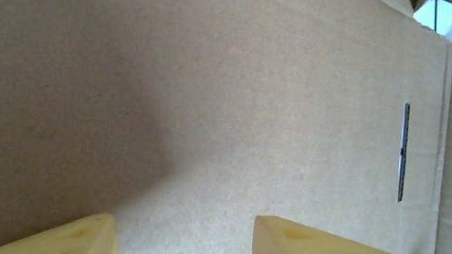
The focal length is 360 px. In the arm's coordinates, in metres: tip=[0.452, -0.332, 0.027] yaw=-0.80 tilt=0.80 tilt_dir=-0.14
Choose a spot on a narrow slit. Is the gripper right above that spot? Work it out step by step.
Narrow slit: at (404, 154)
Spot straight below the gripper: (147, 216)
Offset right in the picture ≈ 0.183 m
Offset up in the picture ≈ 0.001 m
Picture right, in the arm's axes = (cos(yaw), sin(yaw)) = (cos(-0.80), sin(-0.80)) = (0.697, -0.717)
Picture up, in the arm's axes = (-sin(yaw), cos(yaw)) = (0.717, 0.697)
Move = offset right · picture right + offset up · picture up = 0.183 · (0.697, -0.717) + 0.001 · (0.717, 0.697) = (0.128, -0.131) m
Target = tip + move = (0.452, -0.332) + (0.128, -0.131) = (0.580, -0.463) m
Distance to move = √(0.128² + (-0.131)²) = 0.183 m
Lined up (within 0.02 m)? 0.183 ≥ 0.02, so no
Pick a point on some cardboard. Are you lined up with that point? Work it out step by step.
Cardboard: at (162, 44)
Spot straight below the gripper: (147, 216)
Offset right in the picture ≈ 0.005 m
Offset up in the picture ≈ 0.051 m
Picture right, in the arm's axes = (cos(yaw), sin(yaw)) = (cos(-0.80), sin(-0.80)) = (0.697, -0.717)
Picture up, in the arm's axes = (-sin(yaw), cos(yaw)) = (0.717, 0.697)
Move = offset right · picture right + offset up · picture up = 0.005 · (0.697, -0.717) + 0.051 · (0.717, 0.697) = (0.040, 0.032) m
Target = tip + move = (0.452, -0.332) + (0.040, 0.032) = (0.492, -0.300) m
Distance to move = √(0.040² + 0.032²) = 0.051 m
Lined up (within 0.02 m)? 0.051 ≥ 0.02, so no
